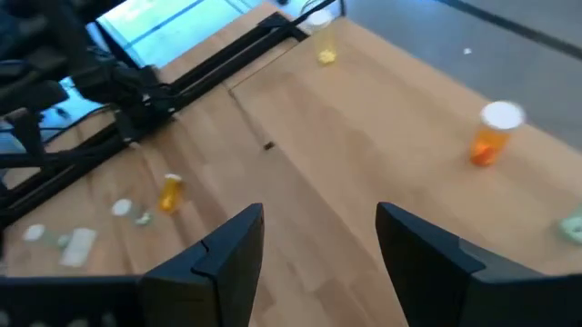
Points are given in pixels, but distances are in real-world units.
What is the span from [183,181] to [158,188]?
5.0 cm

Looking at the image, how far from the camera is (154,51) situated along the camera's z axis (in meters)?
2.403

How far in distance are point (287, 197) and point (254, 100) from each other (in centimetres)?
16.5

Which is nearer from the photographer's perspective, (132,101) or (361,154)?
(361,154)

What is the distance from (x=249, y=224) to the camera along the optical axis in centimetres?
8.5

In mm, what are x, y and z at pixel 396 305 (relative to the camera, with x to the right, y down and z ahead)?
(121, 173, 357)

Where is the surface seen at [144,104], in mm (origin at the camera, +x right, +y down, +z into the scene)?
(-311, -123, 599)

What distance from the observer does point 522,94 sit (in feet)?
4.612

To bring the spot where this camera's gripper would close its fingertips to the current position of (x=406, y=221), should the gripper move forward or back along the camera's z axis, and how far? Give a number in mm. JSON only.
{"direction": "back", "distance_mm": 22}

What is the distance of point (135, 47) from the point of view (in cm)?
251.0

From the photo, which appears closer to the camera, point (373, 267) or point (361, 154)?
point (361, 154)

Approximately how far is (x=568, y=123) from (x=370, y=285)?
4.796 ft

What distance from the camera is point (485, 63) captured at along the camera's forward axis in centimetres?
155.4

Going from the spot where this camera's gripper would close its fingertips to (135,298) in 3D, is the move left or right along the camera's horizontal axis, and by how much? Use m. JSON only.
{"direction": "left", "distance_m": 0.030}

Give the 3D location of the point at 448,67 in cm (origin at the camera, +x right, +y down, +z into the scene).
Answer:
(83.0, -52.7, 159.8)

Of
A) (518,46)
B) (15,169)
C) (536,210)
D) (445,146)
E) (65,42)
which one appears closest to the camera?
(536,210)

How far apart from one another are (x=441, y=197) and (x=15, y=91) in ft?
1.528

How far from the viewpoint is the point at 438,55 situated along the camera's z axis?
1.660 m

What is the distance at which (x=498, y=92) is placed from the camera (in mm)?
1447

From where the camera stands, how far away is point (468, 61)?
62.40 inches

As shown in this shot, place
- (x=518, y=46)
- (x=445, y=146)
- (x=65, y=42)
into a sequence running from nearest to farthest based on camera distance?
(x=445, y=146), (x=65, y=42), (x=518, y=46)

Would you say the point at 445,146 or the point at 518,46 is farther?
the point at 518,46

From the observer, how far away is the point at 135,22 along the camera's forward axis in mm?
2729

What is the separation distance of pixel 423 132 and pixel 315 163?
114 mm

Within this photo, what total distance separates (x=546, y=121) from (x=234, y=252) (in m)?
1.698

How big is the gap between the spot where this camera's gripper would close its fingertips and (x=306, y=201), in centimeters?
34.7

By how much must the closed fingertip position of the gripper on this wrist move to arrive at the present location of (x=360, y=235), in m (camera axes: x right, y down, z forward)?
(0.047, 0.045, 0.153)
